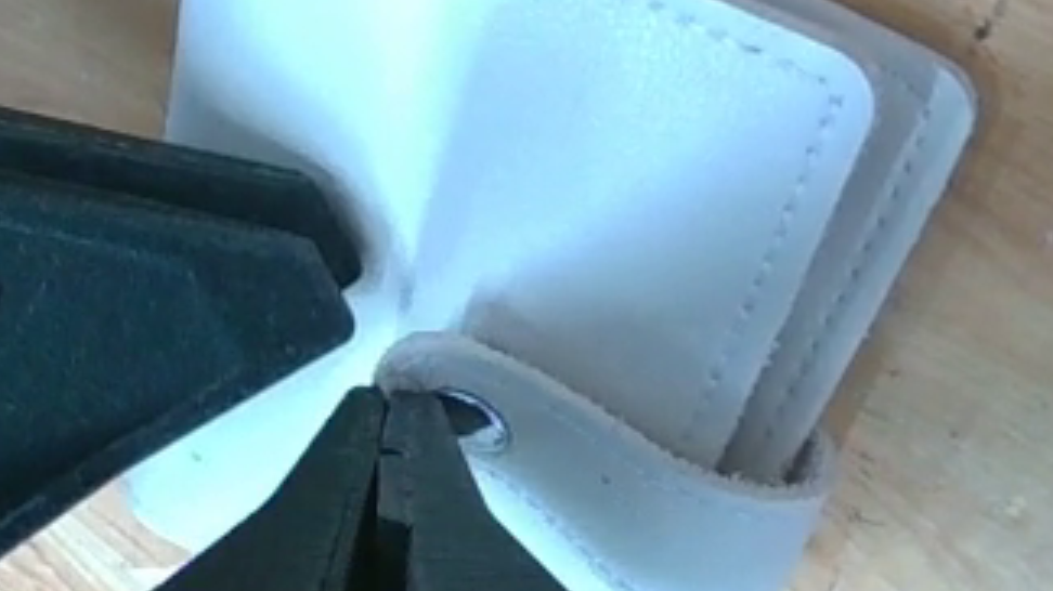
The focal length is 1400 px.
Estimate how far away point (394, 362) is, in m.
0.149
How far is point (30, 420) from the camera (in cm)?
14.5
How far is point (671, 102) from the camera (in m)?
0.125
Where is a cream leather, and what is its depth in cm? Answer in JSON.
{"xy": [632, 150], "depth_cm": 12.9}
